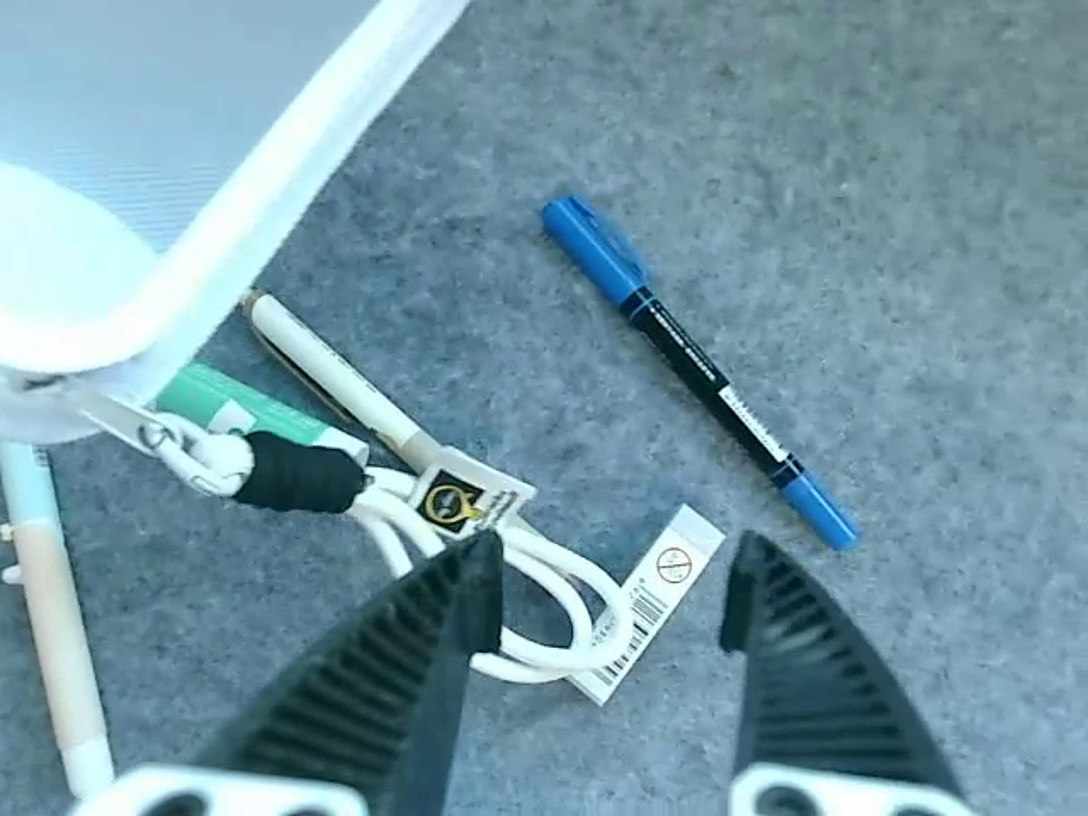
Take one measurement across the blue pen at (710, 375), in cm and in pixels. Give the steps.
Physical span ≈ 14.1 cm
Edge pixels: (553, 200), (856, 538)
Span in the image = √((856 − 553)² + (538 − 200)²) = 454 px
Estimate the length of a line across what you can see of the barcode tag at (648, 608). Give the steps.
Physical span ≈ 1.4 cm
Edge pixels: (626, 592), (665, 622)
Span in the image = √((665 − 626)² + (622 − 592)²) = 49 px
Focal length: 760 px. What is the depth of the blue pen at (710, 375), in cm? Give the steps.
Depth = focal length × physical span ÷ span in the image = 760 × 14.1 ÷ 454 = 23.6 cm
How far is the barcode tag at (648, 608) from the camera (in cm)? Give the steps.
Depth = focal length × physical span ÷ span in the image = 760 × 1.4 ÷ 49 = 21.7 cm
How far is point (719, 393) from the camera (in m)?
0.24
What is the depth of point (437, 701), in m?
0.10
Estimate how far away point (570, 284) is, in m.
0.25
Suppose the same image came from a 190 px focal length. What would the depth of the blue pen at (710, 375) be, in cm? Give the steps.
Depth = focal length × physical span ÷ span in the image = 190 × 14.1 ÷ 454 = 5.9 cm
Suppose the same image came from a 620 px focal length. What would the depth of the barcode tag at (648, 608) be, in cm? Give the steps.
Depth = focal length × physical span ÷ span in the image = 620 × 1.4 ÷ 49 = 17.7 cm
